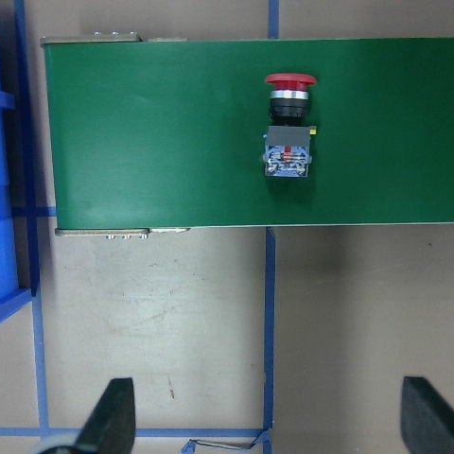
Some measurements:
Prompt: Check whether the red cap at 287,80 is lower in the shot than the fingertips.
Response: no

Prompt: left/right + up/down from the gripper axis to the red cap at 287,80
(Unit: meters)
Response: 0.025 meters right, 0.152 meters up

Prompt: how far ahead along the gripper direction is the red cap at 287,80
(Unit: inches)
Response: 8.1 inches

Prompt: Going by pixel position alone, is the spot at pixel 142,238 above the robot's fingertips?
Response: yes

